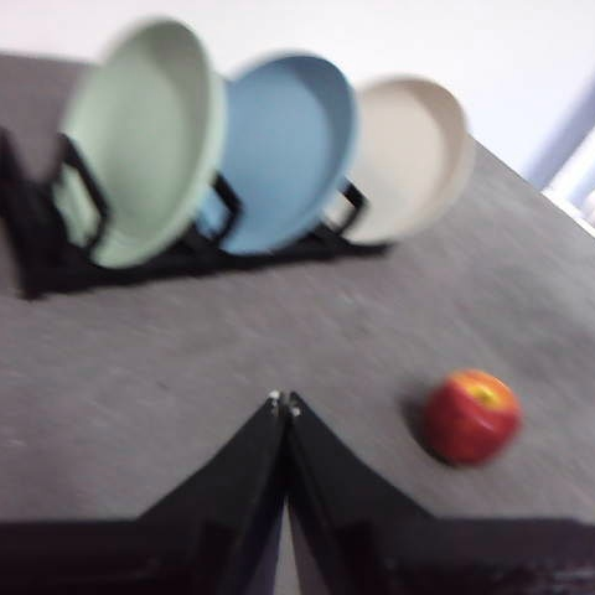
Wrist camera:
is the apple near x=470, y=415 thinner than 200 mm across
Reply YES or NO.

YES.

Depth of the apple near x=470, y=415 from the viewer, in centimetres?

41.8 cm.

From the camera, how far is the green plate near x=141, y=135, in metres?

0.473 m.

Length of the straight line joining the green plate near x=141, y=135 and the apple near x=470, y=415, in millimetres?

345 mm.

